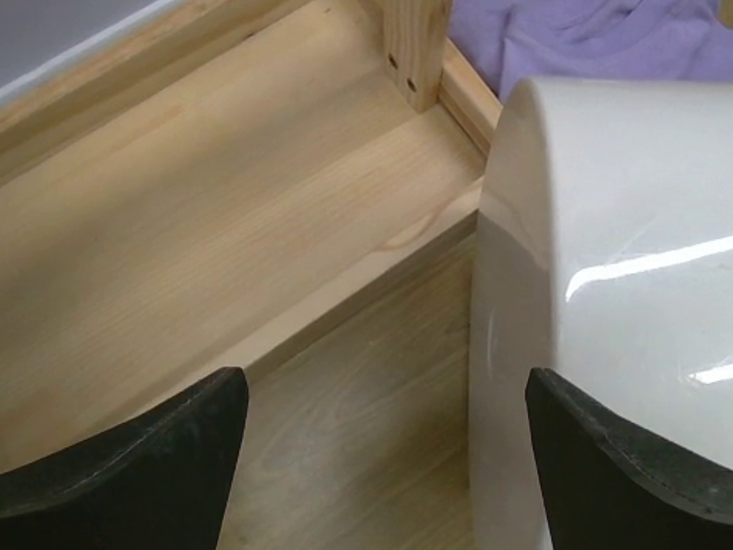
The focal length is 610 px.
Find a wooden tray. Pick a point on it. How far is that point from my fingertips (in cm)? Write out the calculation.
Where the fingertips would meet: pixel (384, 382), depth ≈ 14.9 cm
Wooden tray: pixel (180, 212), depth ≈ 43.0 cm
Ahead = object depth − fingertip depth = 43.0 − 14.9 = 28.1 cm
Right of the fingertips ≈ -15.7 cm
Down from the fingertips ≈ -8.5 cm
Total distance = √(ahead² + right² + down²) = √(28.1² + (-15.7)² + (-8.5)²) = 33.3 cm
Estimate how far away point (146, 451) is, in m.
0.096
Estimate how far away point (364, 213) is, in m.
0.433
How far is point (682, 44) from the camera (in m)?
0.440
